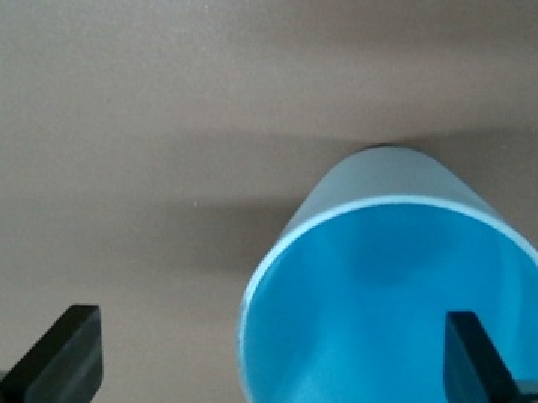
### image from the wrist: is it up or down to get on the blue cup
up

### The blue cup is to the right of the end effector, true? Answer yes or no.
Yes.

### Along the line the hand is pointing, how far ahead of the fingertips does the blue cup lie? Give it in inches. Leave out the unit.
1.9

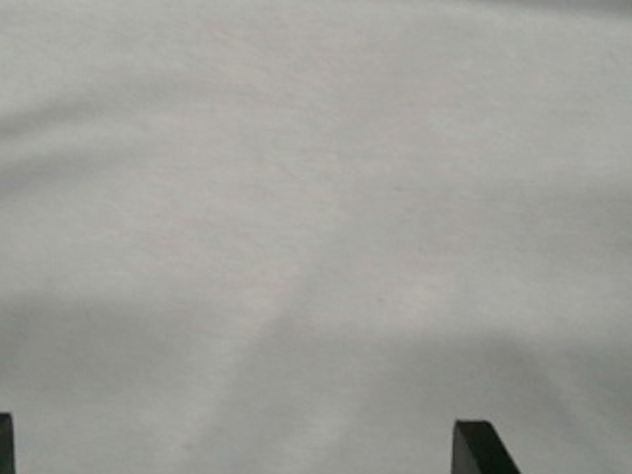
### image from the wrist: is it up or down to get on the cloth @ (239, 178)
up

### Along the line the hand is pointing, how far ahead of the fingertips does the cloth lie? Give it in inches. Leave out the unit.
6.1

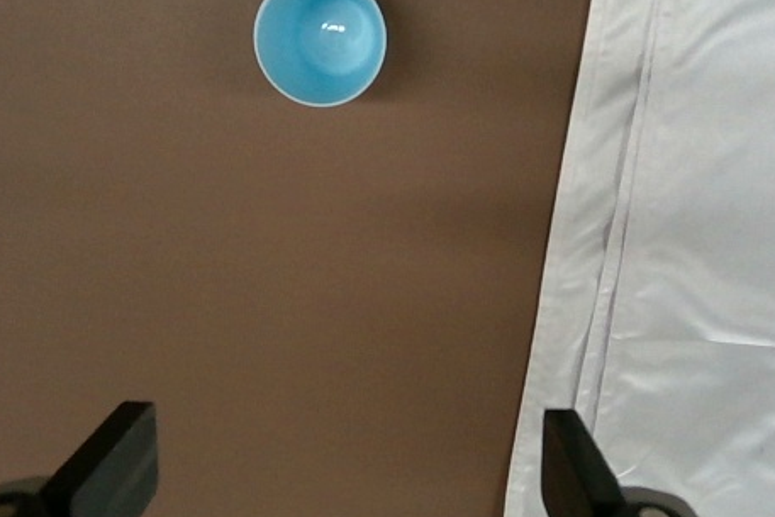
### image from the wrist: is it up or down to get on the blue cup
up

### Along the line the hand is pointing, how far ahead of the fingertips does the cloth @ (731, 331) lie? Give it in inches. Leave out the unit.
12.7

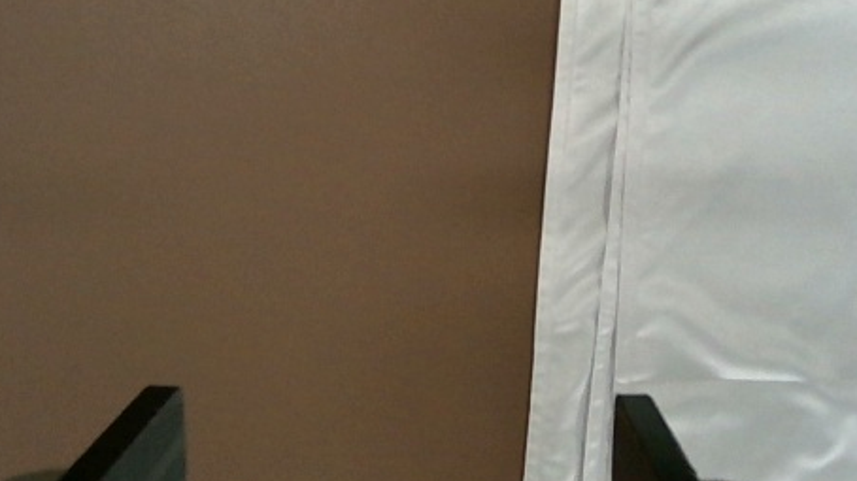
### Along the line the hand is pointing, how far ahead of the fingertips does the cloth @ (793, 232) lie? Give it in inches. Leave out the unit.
12.5

